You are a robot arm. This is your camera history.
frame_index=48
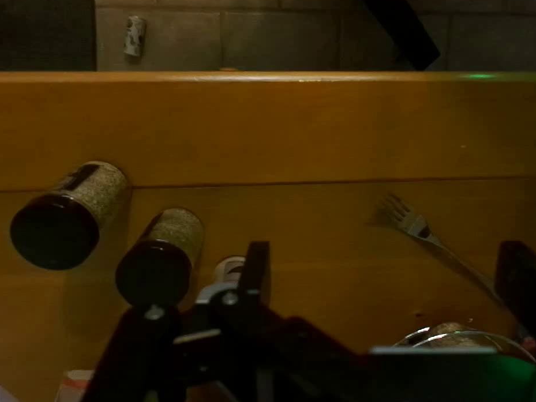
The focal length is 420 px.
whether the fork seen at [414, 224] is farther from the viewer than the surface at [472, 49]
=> No
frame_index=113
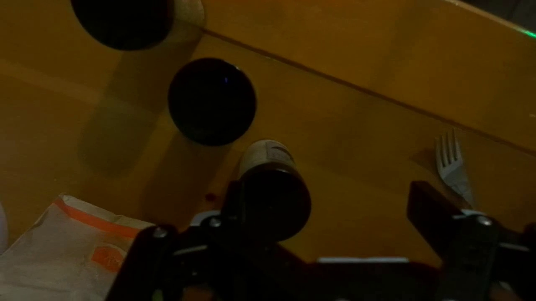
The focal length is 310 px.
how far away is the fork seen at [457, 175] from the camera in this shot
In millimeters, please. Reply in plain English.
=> 259 millimetres, roughly.
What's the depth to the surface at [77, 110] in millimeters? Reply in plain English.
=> 242 millimetres.
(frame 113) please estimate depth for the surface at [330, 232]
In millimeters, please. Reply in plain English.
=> 275 millimetres from the camera.
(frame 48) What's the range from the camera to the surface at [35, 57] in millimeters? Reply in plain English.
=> Its depth is about 1136 millimetres.
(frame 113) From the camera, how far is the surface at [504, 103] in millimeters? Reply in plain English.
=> 249 millimetres or so.
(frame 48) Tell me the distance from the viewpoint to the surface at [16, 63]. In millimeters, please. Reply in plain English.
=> Estimated at 1141 millimetres.
